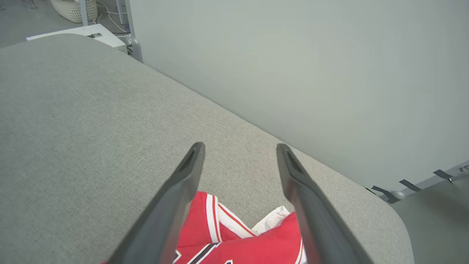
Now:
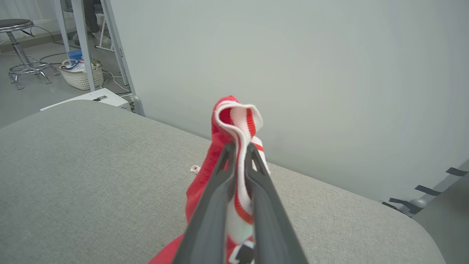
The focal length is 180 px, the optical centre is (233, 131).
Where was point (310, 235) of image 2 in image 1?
hidden
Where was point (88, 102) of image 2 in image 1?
[83, 38]
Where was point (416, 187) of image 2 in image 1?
[400, 181]
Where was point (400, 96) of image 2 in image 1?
[418, 93]
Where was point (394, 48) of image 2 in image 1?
[431, 41]
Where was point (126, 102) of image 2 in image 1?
[123, 44]
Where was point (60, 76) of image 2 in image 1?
[48, 2]
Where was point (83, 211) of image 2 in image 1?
[82, 159]
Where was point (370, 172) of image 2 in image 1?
[362, 159]
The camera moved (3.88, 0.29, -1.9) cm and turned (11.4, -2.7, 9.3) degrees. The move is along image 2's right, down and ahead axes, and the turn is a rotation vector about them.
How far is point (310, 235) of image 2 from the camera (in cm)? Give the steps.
Match in image 1: hidden, so can't triangulate
Depth by eye: about 30.7 cm
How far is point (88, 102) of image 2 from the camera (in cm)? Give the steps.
Match in image 1: (83, 38)
Lens distortion: too large to triangulate
Depth by eye: about 61.3 cm
